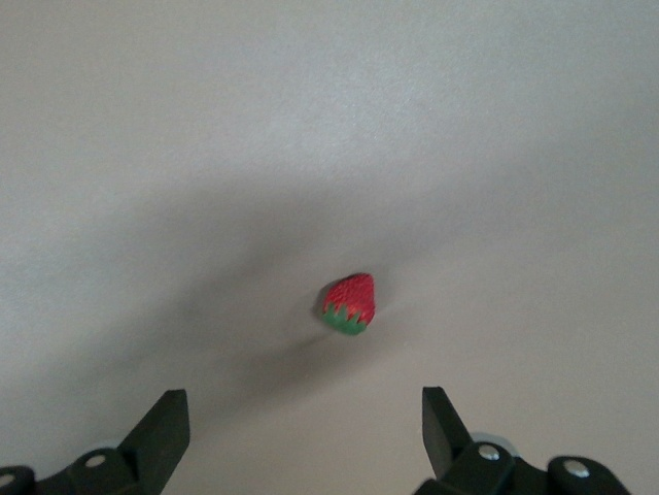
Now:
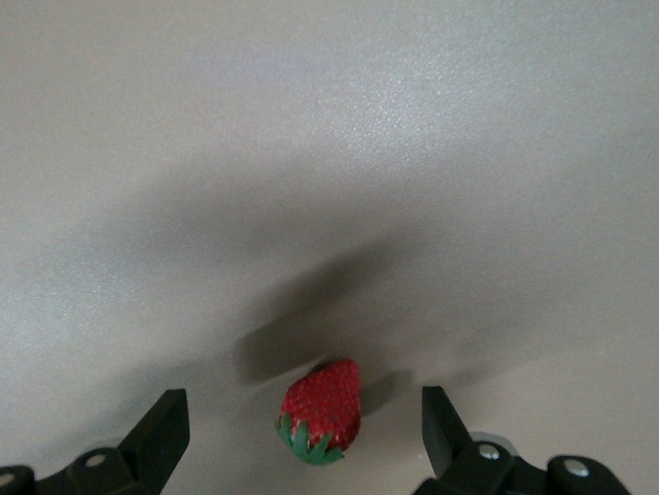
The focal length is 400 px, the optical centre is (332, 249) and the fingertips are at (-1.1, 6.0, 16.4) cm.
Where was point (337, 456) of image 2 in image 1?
[362, 327]
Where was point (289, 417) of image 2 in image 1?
[333, 304]
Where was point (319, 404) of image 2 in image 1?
[352, 296]
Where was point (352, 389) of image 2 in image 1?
[371, 289]
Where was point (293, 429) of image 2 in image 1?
[336, 310]
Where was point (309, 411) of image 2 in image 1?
[346, 299]
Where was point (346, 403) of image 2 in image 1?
[368, 297]
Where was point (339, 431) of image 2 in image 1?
[365, 311]
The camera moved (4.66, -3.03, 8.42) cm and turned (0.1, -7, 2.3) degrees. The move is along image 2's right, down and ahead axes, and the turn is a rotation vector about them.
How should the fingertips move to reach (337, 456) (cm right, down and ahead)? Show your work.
In image 1: (362, 327)
Lens distortion: small
With the camera's turn undone = (362, 327) rotated by (-0.1, 7, -2.3) degrees = (415, 327)
Parallax in y = 327 - 456 = -129 px
Pixels from centre = 327 - 249 = 78 px
Depth = (focal length * move down - pixels from centre * move ahead) / parallax = (400 * (-3.03) - 78 * 8.42) / (-129) = (-1212 - 656.76) / (-129) = -1868.76 / (-129) = 14.5 cm
Right of the camera = (x - centre x) * depth / focal length = (337 - 332) * 14.5 / 400 = 0.2 cm
Down from the camera = (y - centre y) * depth / focal length = (456 - 249) * 14.5 / 400 = 7.5 cm
From the fingertips = (right, down, depth) - fingertips = (0.2, 7.5, 14.5) - (-1.1, 6.0, 16.4) = (1.3, 1.5, -1.9) cm
Between the fingers? maybe
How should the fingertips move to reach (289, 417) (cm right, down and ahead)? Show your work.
In image 1: (333, 304)
Lens distortion: small
With the camera's turn undone = (333, 304) rotated by (-0.1, 7, -2.3) degrees = (384, 304)
Parallax in y = 304 - 417 = -113 px
Pixels from centre = 304 - 249 = 55 px
Depth = (focal length * move down - pixels from centre * move ahead) / parallax = (400 * (-3.03) - 55 * 8.42) / (-113) = (-1212 - 463.1) / (-113) = -1675.1 / (-113) = 14.8 cm
Right of the camera = (x - centre x) * depth / focal length = (289 - 332) * 14.8 / 400 = -1.6 cm
Down from the camera = (y - centre y) * depth / focal length = (417 - 249) * 14.8 / 400 = 6.2 cm
From the fingertips = (right, down, depth) - fingertips = (-1.6, 6.2, 14.8) - (-1.1, 6.0, 16.4) = (-0.5, 0.2, -1.6) cm
Between the fingers? yes
